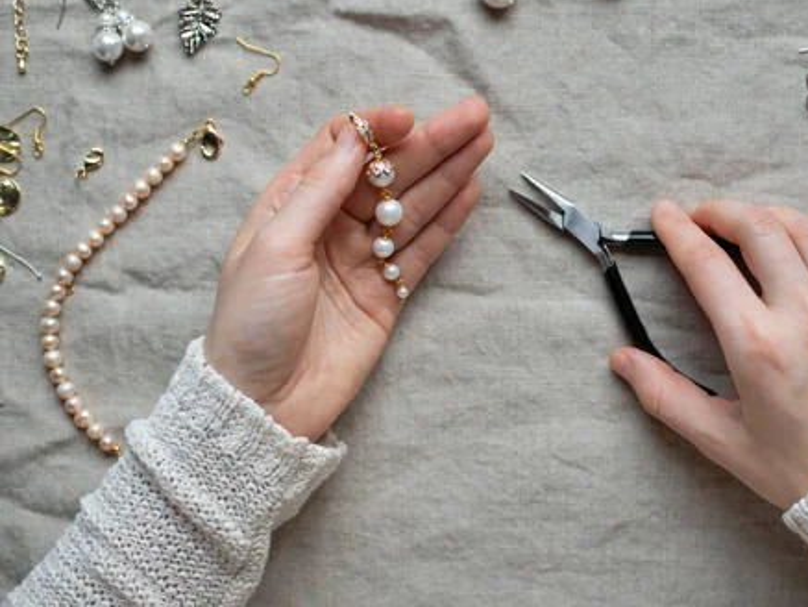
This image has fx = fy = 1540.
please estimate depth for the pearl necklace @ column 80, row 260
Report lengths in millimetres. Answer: 559 millimetres
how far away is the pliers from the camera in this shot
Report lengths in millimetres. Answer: 550 millimetres
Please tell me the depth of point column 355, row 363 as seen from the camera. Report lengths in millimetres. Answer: 540 millimetres
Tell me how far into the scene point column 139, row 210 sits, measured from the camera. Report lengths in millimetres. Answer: 562 millimetres
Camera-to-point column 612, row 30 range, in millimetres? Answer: 559 millimetres
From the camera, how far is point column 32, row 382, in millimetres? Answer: 559 millimetres
